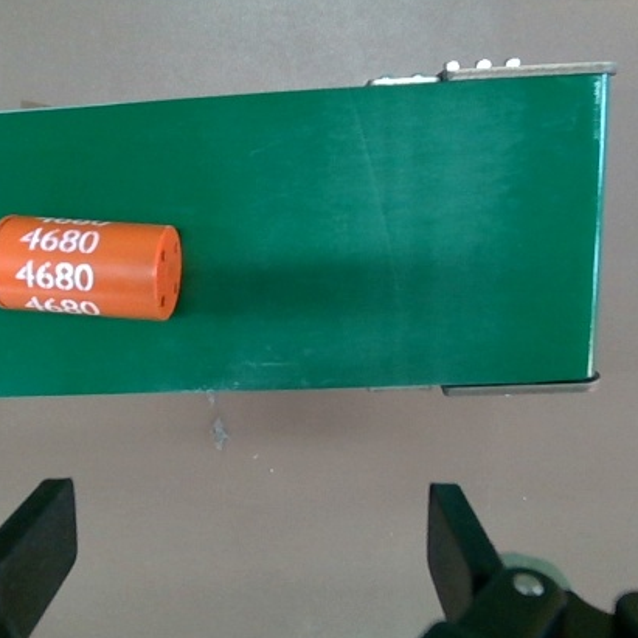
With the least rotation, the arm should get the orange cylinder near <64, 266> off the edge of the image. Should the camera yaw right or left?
Right.
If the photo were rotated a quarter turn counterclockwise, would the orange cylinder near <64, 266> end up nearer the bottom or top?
Bottom.
